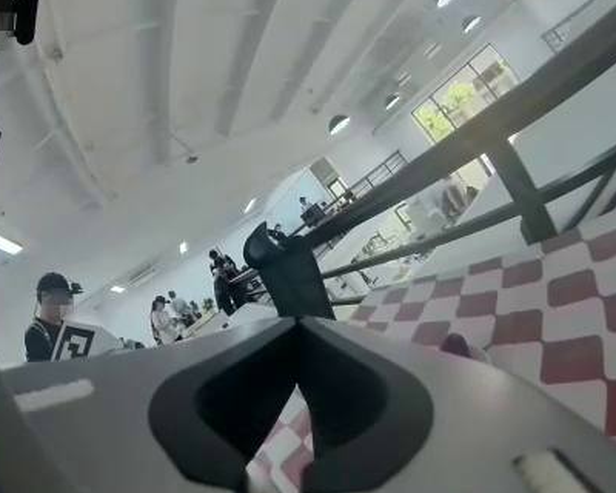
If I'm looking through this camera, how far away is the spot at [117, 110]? Roughly 220.1 cm from the viewpoint.
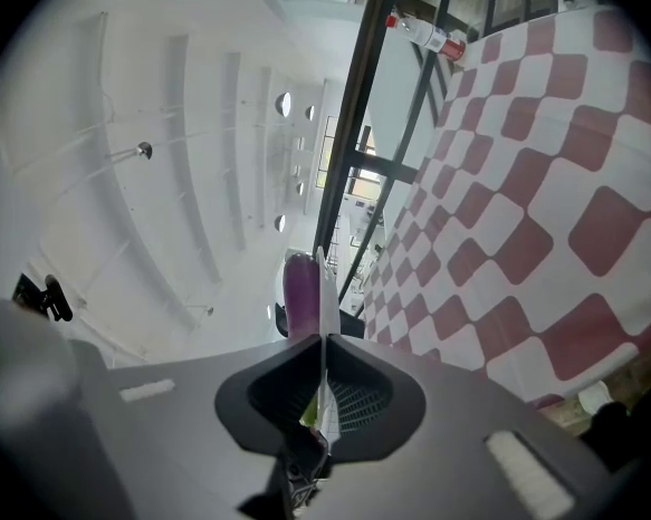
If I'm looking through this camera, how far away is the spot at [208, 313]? Roughly 335.8 cm from the viewpoint.
